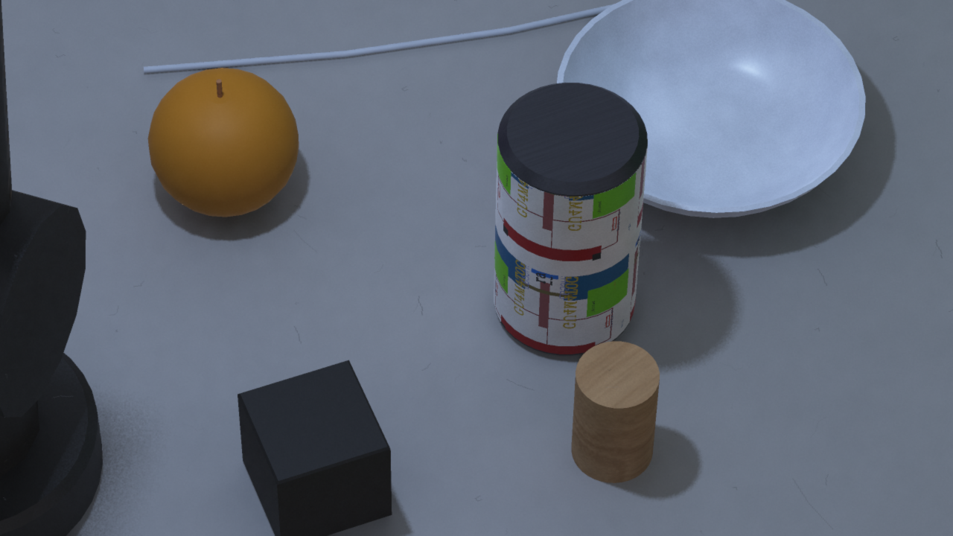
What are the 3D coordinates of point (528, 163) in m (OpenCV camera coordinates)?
(0.022, -0.045, 1.379)

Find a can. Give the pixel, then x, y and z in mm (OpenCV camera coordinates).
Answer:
(568,217), at (40, -22, 1384)

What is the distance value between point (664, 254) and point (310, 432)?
0.222m

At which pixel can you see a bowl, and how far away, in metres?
(726,98), 1.563 metres

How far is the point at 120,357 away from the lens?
146.3 cm

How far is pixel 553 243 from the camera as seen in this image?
140.0 centimetres

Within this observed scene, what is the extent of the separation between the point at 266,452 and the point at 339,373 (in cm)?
5.3

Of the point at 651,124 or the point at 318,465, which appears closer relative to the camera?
the point at 318,465

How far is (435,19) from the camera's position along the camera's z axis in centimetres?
160.0

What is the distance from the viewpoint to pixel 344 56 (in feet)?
5.186

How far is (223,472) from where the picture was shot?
1.423m

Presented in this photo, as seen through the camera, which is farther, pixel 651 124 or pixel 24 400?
pixel 651 124

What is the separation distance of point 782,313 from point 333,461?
0.245m

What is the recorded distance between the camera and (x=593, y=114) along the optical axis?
139.7 cm

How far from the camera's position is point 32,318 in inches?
51.12

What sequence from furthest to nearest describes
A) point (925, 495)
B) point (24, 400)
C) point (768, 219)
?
1. point (768, 219)
2. point (925, 495)
3. point (24, 400)

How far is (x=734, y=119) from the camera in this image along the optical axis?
1.554m

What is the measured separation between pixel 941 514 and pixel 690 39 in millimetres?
292

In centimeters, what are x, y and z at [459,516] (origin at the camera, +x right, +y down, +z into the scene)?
(-0.8, 11.0, 140.9)
